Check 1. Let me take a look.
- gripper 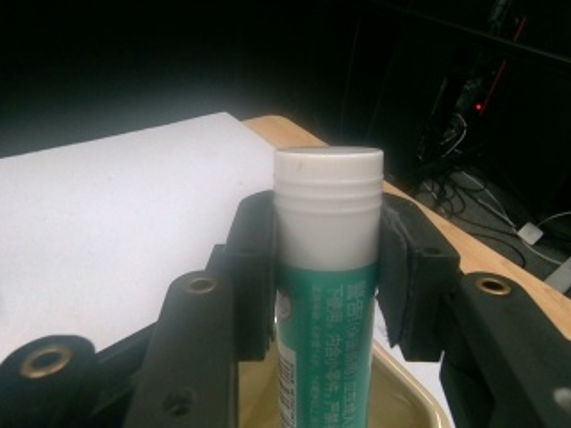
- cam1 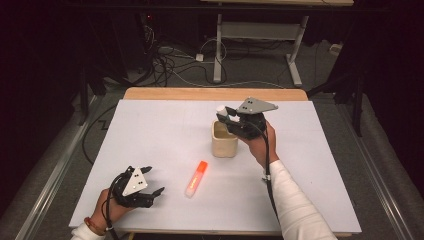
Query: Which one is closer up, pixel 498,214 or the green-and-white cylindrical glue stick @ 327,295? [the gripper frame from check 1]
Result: the green-and-white cylindrical glue stick @ 327,295
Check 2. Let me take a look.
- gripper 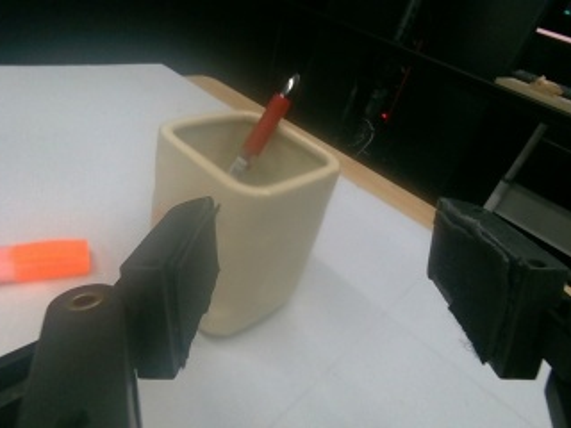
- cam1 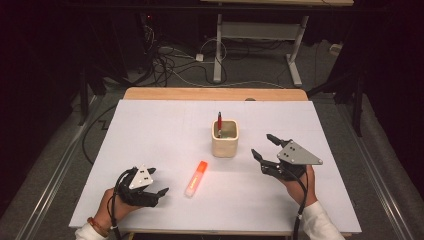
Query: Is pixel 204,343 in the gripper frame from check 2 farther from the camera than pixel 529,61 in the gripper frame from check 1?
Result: no
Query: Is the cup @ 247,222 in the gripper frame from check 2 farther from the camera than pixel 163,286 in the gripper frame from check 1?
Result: no
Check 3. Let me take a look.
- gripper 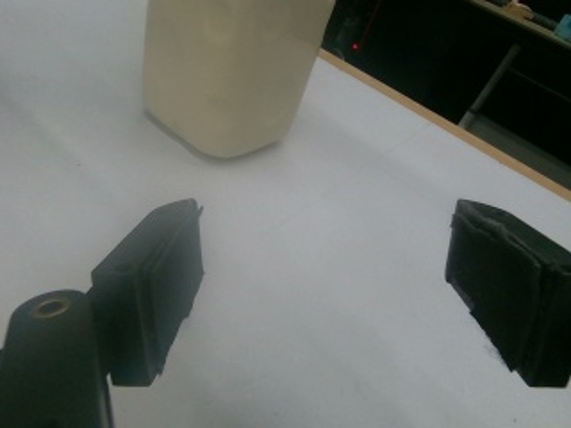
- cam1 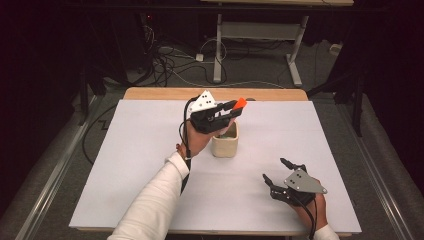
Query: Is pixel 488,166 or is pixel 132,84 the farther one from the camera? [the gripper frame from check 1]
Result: pixel 488,166
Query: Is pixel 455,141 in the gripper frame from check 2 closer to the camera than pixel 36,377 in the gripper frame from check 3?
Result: no
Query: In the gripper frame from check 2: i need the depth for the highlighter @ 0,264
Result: 8.8 in
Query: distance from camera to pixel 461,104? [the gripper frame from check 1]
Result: 66.0 in
